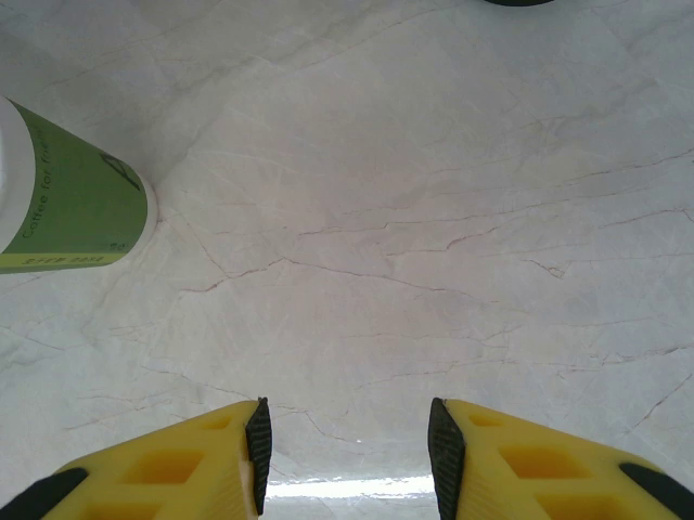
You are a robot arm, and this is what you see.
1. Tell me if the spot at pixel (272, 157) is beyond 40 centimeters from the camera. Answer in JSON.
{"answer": false}
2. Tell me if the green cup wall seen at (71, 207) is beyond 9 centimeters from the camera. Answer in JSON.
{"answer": true}
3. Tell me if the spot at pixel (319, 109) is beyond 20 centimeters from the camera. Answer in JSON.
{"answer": true}
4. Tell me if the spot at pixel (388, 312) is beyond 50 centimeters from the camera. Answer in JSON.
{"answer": false}
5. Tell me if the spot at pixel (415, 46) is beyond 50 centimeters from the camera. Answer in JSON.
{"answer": false}
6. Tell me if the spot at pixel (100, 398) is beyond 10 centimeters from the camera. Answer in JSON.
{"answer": true}
